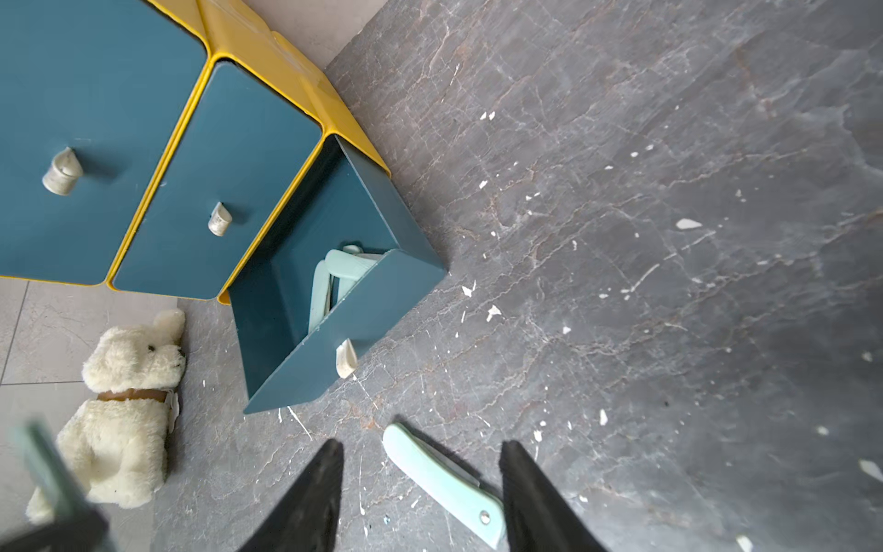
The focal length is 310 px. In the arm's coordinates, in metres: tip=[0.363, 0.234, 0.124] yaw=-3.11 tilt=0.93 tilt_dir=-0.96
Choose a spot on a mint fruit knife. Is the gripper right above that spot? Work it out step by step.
Mint fruit knife: pixel (424, 464)
Spot straight below the gripper: (539, 414)
Offset right in the picture ≈ -0.079 m
Offset up in the picture ≈ -0.035 m
Picture right, in the arm's axes = (cos(yaw), sin(yaw)) = (cos(-3.11), sin(-3.11)) = (-1.000, -0.032)
Picture up, in the arm's axes = (-sin(yaw), cos(yaw)) = (0.032, -1.000)
Move = offset right × picture right + offset up × picture up = -0.079 × (-1.000, -0.032) + (-0.035) × (0.032, -1.000) = (0.078, 0.038) m
New position = tip + move = (0.363, 0.234) + (0.078, 0.038) = (0.441, 0.272) m
Distance to move = √(0.078² + 0.038²) = 0.087 m
Lined up (within 0.02 m)? 0.087 ≥ 0.02, so no
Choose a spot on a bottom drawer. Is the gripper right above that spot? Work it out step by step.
Bottom drawer: pixel (345, 208)
Spot straight below the gripper: (539, 414)
Offset right in the picture ≈ -0.172 m
Offset up in the picture ≈ 0.170 m
Picture right, in the arm's axes = (cos(yaw), sin(yaw)) = (cos(-3.11), sin(-3.11)) = (-1.000, -0.032)
Picture up, in the arm's axes = (-sin(yaw), cos(yaw)) = (0.032, -1.000)
Move = offset right × picture right + offset up × picture up = -0.172 × (-1.000, -0.032) + 0.170 × (0.032, -1.000) = (0.177, -0.164) m
New position = tip + move = (0.363, 0.234) + (0.177, -0.164) = (0.540, 0.070) m
Distance to move = √(0.177² + (-0.164)²) = 0.241 m
Lined up (within 0.02 m)? 0.241 ≥ 0.02, so no
